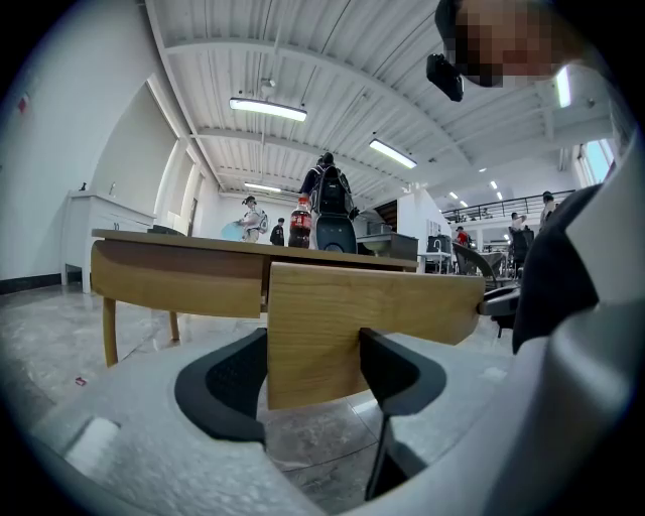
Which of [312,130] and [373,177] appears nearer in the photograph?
[312,130]

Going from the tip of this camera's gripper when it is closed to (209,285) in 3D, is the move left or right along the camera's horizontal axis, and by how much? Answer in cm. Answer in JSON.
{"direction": "left", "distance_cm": 19.7}

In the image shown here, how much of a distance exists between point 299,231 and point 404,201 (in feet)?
17.335

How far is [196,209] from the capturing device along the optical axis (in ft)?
11.980

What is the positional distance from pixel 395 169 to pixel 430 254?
2374mm

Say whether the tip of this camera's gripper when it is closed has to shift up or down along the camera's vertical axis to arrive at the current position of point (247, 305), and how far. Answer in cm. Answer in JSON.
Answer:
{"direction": "down", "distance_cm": 3.4}

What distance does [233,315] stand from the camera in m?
0.237

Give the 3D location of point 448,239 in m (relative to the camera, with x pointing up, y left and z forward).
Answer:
(0.449, -3.437, 3.326)

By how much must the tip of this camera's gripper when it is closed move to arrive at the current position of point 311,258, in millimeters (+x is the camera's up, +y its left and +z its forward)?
(49, 21, 151)

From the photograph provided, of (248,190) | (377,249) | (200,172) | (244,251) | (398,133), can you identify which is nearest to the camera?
(244,251)

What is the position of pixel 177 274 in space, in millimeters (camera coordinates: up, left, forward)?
(-32, 244, 205)

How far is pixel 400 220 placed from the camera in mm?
4614

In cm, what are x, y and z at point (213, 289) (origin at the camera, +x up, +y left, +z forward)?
(-5.8, 18.2, 22.7)

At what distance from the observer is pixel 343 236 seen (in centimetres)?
115.8

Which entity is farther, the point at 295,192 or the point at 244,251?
the point at 295,192

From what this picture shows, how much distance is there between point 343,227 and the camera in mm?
1165

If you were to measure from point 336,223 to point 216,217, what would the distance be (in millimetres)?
5421

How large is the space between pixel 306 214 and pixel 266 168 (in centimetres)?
469.6

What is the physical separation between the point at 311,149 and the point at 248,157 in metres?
1.838

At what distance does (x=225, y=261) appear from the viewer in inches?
9.16

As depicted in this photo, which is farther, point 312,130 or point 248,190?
point 248,190

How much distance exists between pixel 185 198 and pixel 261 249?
436.5 centimetres

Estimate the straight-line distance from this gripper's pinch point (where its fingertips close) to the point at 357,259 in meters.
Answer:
0.193

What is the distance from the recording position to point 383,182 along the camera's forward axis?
4.295 meters

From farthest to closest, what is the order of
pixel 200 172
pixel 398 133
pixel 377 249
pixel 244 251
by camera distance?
pixel 200 172 → pixel 398 133 → pixel 377 249 → pixel 244 251

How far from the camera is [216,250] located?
22.4 cm

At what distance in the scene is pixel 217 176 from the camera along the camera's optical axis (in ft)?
13.078
